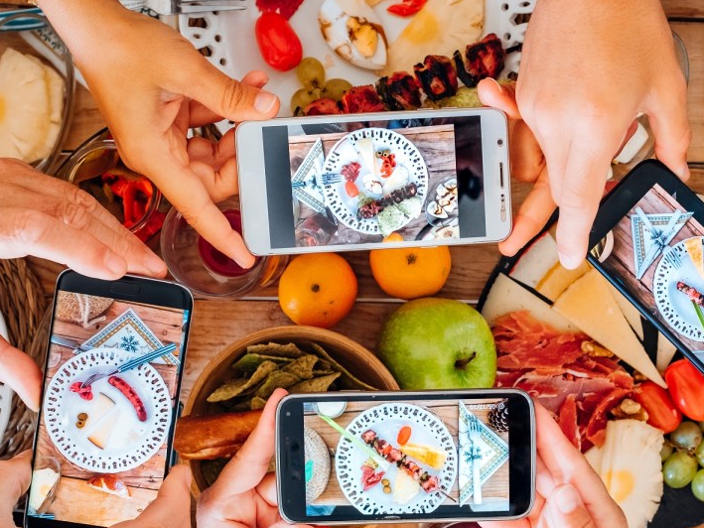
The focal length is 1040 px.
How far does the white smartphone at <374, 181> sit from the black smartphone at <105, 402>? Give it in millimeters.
221 millimeters.

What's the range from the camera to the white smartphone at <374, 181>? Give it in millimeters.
663 millimeters.

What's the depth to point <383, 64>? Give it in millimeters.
707 millimeters.

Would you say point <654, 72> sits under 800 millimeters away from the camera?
Yes.

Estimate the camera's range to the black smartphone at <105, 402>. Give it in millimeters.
657 millimeters.

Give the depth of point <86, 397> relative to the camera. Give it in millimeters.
655 millimeters.

